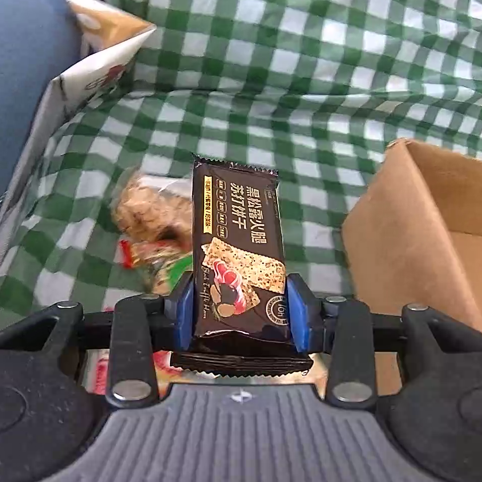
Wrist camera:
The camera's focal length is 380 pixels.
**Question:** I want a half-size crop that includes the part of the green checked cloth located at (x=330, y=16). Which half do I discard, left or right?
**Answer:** left

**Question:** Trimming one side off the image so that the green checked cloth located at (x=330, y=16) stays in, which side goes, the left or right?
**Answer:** left

